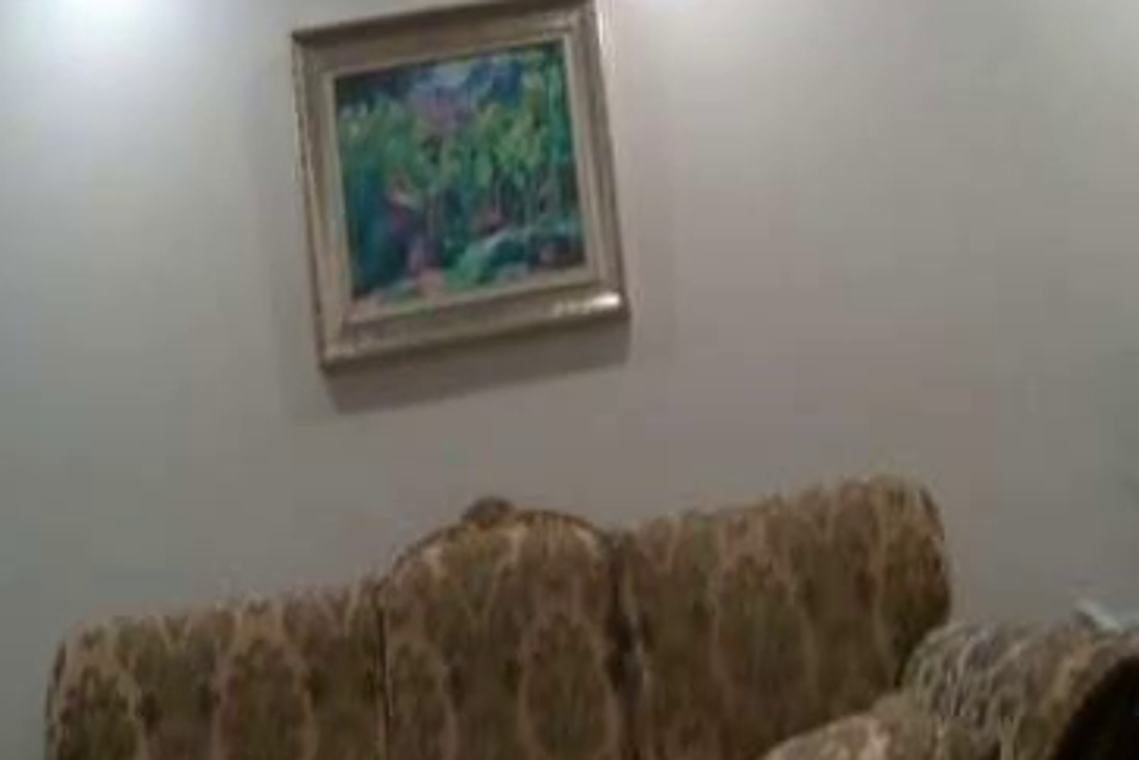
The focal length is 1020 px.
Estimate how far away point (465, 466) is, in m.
2.614
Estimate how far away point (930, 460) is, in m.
2.656
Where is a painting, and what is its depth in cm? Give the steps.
Pixel: (456, 142)
Endpoints: (309, 192), (608, 161)
Span in pixels = sqrt((608 - 309)^2 + (192 - 161)^2) = 301 px
True span: about 77.6 cm
Depth = focal length * true span / span in pixels = 1020 * 77.6 / 301 = 263.0 cm
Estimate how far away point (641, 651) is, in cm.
228.2
